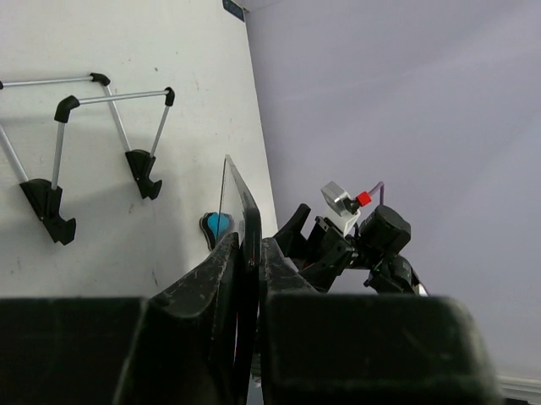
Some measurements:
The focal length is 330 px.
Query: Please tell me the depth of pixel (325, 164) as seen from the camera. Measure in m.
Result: approx. 0.896 meters
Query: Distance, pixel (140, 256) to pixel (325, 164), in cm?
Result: approx. 57.8 centimeters
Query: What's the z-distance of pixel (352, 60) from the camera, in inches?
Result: approx. 32.1 inches
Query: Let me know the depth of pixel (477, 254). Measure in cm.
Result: approx. 78.2 centimeters
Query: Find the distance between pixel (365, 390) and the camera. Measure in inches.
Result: approx. 1.2 inches
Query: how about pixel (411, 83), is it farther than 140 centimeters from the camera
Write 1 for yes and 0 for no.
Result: 0
